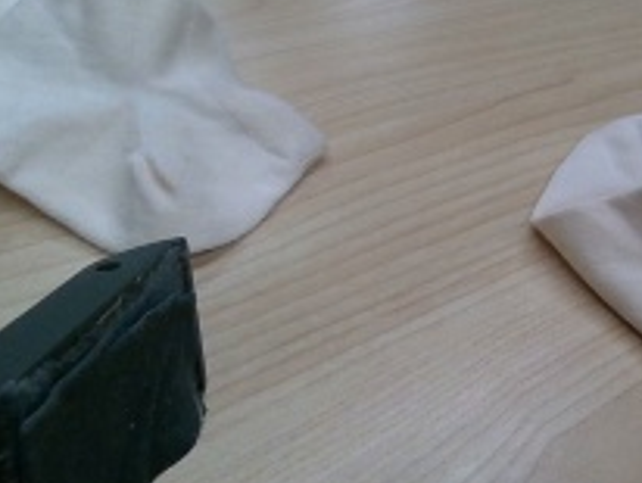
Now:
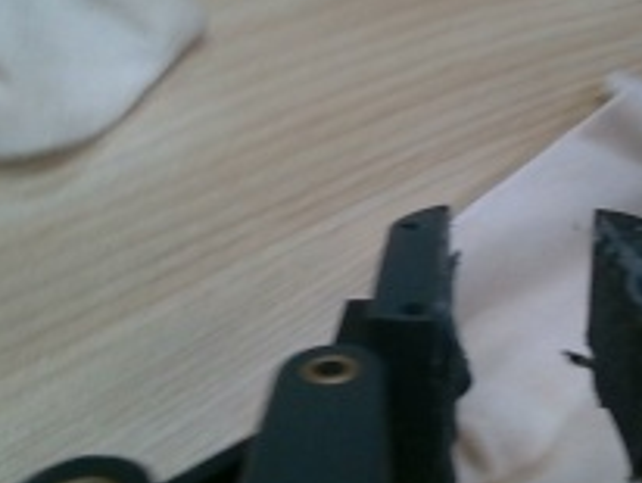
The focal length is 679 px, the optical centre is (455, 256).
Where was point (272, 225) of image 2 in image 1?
[383, 317]
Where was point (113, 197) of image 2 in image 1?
[251, 290]
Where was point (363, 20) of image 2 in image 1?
[458, 142]
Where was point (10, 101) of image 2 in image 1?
[173, 210]
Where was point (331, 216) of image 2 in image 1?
[434, 310]
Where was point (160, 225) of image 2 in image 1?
[289, 315]
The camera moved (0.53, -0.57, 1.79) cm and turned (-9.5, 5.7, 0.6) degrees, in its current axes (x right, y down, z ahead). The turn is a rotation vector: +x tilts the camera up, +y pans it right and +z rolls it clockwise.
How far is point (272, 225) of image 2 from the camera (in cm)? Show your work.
In image 1: (383, 317)
Lens distortion: small
With the camera's turn undone = (383, 317) rotated by (9.5, -5.7, -0.6) degrees = (314, 205)
Shift in x = 314 − 272 = 42 px
Pixels from centre = 314 − 455 = -141 px
Depth = (focal length × move right − pixels from centre × move ahead) / shift = (679 × 0.53 − (-141) × 1.79) / 42 = (359.87 − (-252.39)) / 42 = 612.26 / 42 = 14.6 cm
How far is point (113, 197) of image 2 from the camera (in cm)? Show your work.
In image 1: (251, 290)
Lens distortion: small
With the camera's turn undone = (251, 290) rotated by (9.5, -5.7, -0.6) degrees = (173, 179)
Shift in x = 173 − 113 = 60 px
Pixels from centre = 173 − 455 = -282 px
Depth = (focal length × move right − pixels from centre × move ahead) / shift = (679 × 0.53 − (-282) × 1.79) / 60 = (359.87 − (-504.78)) / 60 = 864.65 / 60 = 14.4 cm
